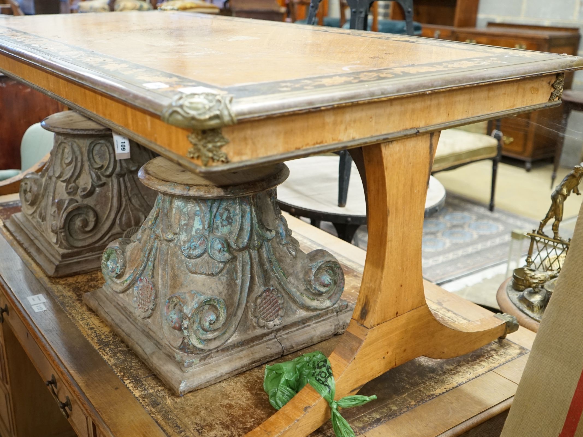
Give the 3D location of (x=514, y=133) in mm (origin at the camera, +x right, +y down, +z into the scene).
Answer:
(1756, -672, 4949)

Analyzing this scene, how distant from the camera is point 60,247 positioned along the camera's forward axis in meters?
1.36

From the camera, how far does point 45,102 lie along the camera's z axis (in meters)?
2.59

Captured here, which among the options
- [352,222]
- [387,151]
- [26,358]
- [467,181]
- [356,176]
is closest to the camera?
[387,151]

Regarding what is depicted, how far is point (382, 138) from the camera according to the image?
737mm

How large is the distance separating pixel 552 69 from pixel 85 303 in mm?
939

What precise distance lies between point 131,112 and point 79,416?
0.65 meters

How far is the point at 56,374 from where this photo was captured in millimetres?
1132

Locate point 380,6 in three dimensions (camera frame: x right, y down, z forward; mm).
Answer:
(908, -2174, 6321)

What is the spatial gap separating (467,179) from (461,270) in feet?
5.97

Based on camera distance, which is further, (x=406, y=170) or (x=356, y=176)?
(x=356, y=176)

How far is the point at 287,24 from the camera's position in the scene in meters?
1.55

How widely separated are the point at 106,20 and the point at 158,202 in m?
0.77

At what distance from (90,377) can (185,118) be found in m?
0.61

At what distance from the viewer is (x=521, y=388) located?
2.62 ft

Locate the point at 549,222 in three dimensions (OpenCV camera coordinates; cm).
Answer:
(135, 2, 329)

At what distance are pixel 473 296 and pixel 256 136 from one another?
257cm

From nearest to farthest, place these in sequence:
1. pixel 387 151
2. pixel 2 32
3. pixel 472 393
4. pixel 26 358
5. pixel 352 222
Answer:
pixel 387 151, pixel 472 393, pixel 2 32, pixel 26 358, pixel 352 222

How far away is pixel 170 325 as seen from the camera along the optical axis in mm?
982

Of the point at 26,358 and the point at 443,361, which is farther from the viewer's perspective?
the point at 26,358

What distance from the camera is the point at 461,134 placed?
4.05m

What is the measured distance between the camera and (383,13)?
248 inches

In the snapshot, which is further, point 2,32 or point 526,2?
point 526,2
